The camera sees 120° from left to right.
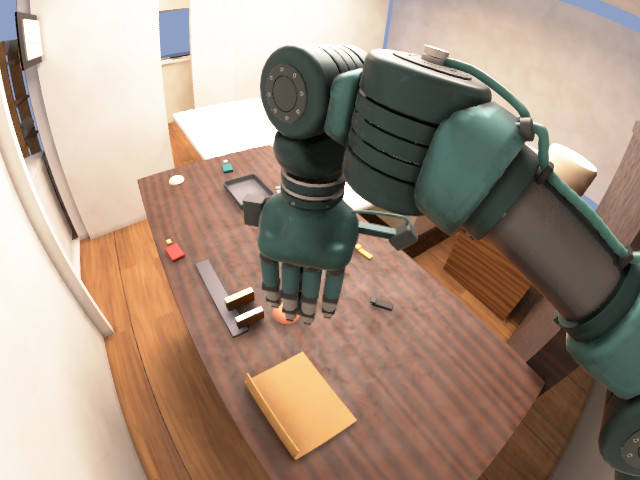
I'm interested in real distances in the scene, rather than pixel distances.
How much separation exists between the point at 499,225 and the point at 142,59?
208.0cm

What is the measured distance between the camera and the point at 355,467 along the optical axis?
37.7cm

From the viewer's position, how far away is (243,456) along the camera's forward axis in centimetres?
103.1

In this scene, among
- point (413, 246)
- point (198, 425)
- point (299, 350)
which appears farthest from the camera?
point (413, 246)

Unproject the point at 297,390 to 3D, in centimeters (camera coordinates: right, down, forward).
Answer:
(-3.8, 25.1, 46.8)

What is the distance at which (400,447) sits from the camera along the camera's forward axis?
0.403m

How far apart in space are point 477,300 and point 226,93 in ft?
12.359

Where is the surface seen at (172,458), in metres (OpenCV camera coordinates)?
(-0.629, 0.931, 0.963)

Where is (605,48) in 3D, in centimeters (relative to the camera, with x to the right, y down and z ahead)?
(398.7, -267.4, 229.9)

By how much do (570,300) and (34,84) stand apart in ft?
7.560

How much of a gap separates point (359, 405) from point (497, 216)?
1.422ft

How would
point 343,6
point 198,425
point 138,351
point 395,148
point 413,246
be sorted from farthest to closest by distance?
1. point 343,6
2. point 413,246
3. point 138,351
4. point 198,425
5. point 395,148

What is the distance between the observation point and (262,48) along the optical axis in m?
3.599

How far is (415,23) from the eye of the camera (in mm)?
4775

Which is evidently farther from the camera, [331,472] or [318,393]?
[318,393]

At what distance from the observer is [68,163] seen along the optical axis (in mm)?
1491

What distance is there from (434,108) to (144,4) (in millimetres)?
2036

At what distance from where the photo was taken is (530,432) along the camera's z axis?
1.105 metres

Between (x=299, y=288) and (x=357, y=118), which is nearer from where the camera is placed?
(x=357, y=118)

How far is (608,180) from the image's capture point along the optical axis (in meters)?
3.033

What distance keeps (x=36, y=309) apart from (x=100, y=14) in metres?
1.617

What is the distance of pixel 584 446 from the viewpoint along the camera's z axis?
837 mm

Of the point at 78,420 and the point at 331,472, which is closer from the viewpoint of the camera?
the point at 331,472
